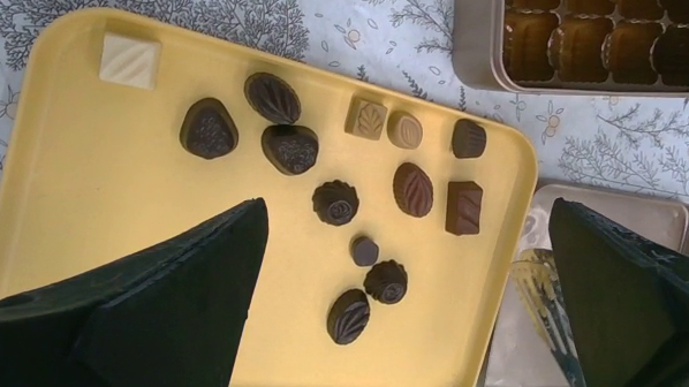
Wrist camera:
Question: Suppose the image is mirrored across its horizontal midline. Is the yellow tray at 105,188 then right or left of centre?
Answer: left

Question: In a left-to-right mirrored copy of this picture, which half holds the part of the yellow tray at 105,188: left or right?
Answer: right

